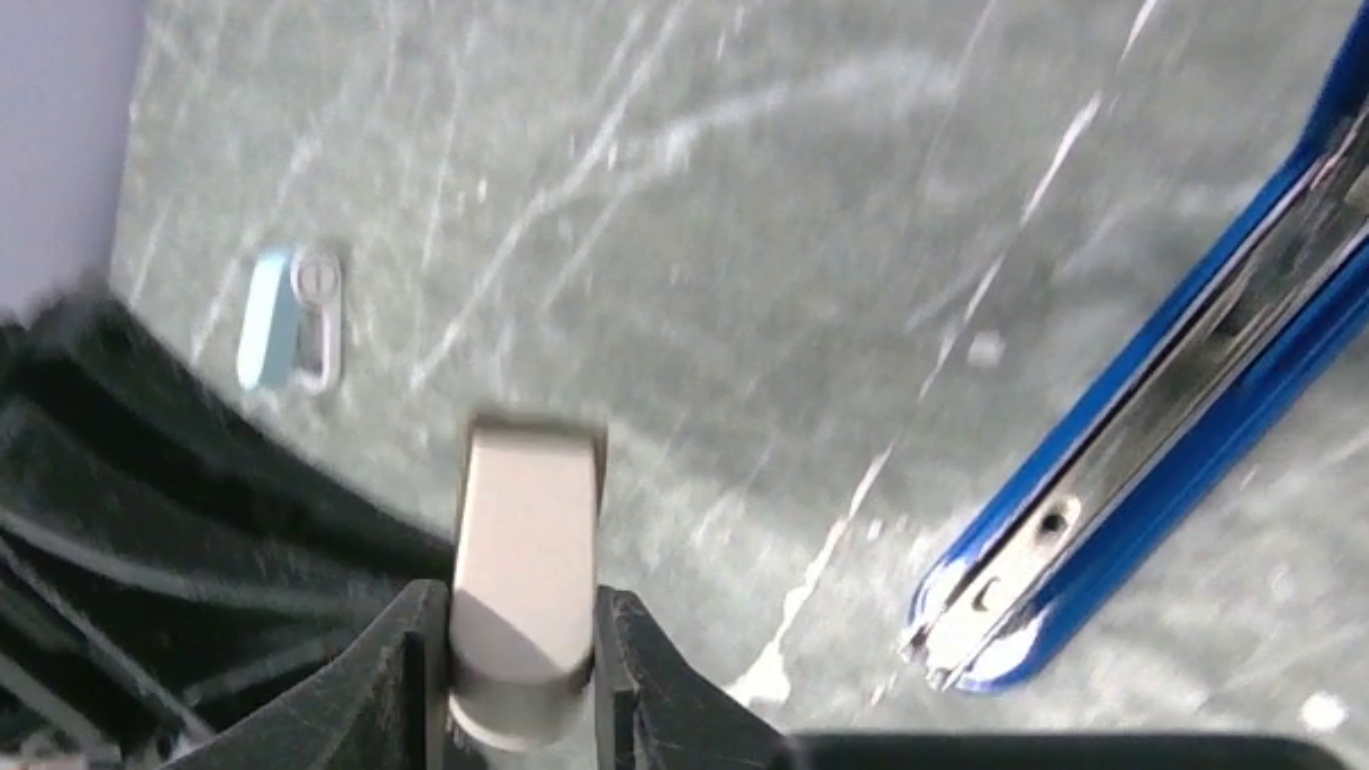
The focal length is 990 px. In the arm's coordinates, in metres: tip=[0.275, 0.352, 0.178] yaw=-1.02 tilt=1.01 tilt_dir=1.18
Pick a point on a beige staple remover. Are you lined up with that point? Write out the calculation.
Beige staple remover: pixel (532, 471)
Spot straight below the gripper: (966, 495)
Gap right in the image ≈ 0.007 m (measured parallel to the ground, though from here the point appears left of the landing spot)
Gap up in the image ≈ 0.021 m
Image right, in the arm's axes = (cos(yaw), sin(yaw)) = (cos(-1.02), sin(-1.02)) = (0.523, -0.852)
Image up, in the arm's axes = (-sin(yaw), cos(yaw)) = (0.852, 0.523)
Move = gap right × image right + gap up × image up = 0.007 × (0.523, -0.852) + 0.021 × (0.852, 0.523) = (0.022, 0.005) m
Target = tip + move = (0.275, 0.352) + (0.022, 0.005) = (0.297, 0.357) m
Distance to move = √(0.022² + 0.005²) = 0.023 m
Lined up (within 0.02 m)? 0.023 ≥ 0.02, so no
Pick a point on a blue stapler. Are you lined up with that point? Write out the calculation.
Blue stapler: pixel (1367, 198)
Spot straight below the gripper: (966, 495)
Gap right in the image ≈ 0.085 m
Gap up in the image ≈ 0.065 m
Image right, in the arm's axes = (cos(yaw), sin(yaw)) = (cos(-1.02), sin(-1.02)) = (0.523, -0.852)
Image up, in the arm's axes = (-sin(yaw), cos(yaw)) = (0.852, 0.523)
Move = gap right × image right + gap up × image up = 0.085 × (0.523, -0.852) + 0.065 × (0.852, 0.523) = (0.100, -0.038) m
Target = tip + move = (0.275, 0.352) + (0.100, -0.038) = (0.375, 0.314) m
Distance to move = √(0.100² + (-0.038)²) = 0.107 m
Lined up (within 0.02 m)? 0.107 ≥ 0.02, so no
